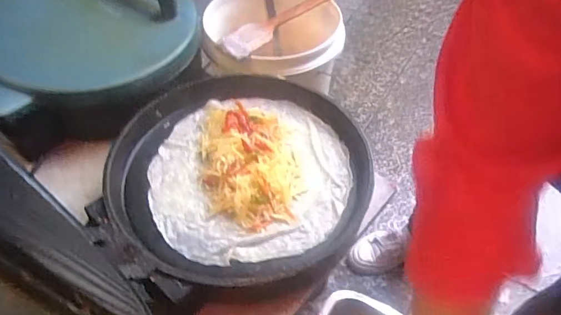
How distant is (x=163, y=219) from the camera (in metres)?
0.558

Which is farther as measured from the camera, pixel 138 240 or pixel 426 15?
pixel 426 15

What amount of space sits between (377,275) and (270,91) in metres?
0.559

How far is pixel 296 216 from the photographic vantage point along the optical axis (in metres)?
0.557

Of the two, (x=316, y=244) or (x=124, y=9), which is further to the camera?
(x=124, y=9)

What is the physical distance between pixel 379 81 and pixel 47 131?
3.617 ft

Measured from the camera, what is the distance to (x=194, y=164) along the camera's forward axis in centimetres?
61.5

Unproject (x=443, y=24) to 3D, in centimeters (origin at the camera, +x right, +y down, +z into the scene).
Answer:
(64.1, -52.6, 169.6)

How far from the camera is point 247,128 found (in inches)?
24.83

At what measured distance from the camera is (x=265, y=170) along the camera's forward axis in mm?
585

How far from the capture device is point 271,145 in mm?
620

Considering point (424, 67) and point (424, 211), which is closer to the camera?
point (424, 211)

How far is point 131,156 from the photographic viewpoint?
1.982 feet

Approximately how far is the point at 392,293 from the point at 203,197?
0.600 meters

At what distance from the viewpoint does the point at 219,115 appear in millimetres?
667

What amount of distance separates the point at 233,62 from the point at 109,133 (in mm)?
233

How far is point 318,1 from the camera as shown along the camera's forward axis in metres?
0.830

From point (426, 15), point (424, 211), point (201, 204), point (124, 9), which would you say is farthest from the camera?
point (426, 15)

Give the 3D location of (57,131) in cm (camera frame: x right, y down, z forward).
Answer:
(-34.8, -4.0, 67.3)

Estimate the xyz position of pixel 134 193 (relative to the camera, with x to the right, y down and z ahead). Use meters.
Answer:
(-0.193, 0.048, 0.572)

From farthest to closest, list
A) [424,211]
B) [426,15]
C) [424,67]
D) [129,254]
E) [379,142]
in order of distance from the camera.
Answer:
[426,15] → [424,67] → [379,142] → [129,254] → [424,211]

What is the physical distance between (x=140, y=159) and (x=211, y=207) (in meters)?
0.136

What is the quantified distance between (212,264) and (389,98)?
106.6cm
